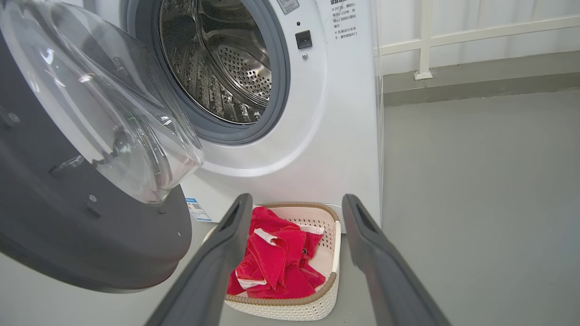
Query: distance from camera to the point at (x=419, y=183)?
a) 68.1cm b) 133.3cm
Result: a)
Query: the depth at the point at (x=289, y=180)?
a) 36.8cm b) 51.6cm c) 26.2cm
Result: b)
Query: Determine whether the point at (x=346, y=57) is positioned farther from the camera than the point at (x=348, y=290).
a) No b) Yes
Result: a)
